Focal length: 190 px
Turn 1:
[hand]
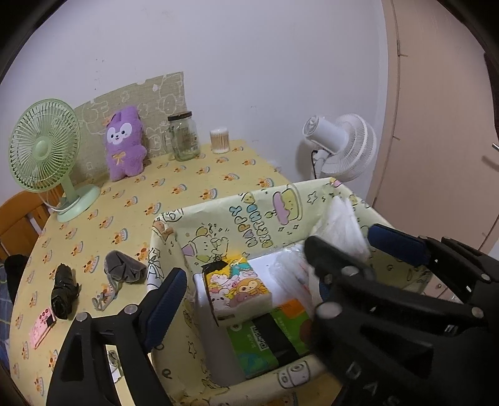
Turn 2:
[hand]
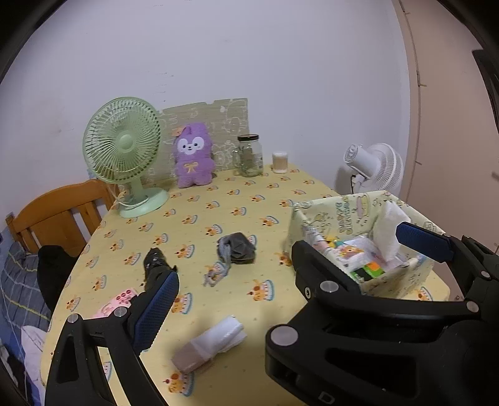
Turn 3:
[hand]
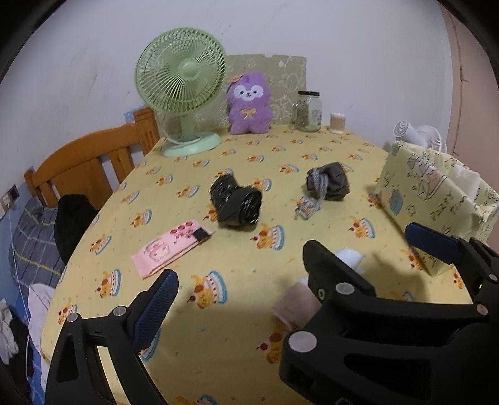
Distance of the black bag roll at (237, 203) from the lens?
Somewhere near 7.8 inches.
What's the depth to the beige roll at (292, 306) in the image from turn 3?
Estimated at 5.4 inches.
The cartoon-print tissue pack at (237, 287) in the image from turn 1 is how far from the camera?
The camera is 6.2 inches from the cartoon-print tissue pack at (237, 287) in the image from turn 1.
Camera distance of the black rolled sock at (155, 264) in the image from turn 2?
Close to 10.5 inches.
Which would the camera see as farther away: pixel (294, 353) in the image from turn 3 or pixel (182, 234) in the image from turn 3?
The farther one is pixel (182, 234) in the image from turn 3.
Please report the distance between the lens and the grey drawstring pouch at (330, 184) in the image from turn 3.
It's 9.1 inches away.
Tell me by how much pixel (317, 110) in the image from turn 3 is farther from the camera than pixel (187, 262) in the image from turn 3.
Around 13.2 inches deeper.
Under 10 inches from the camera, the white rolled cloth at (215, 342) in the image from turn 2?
yes
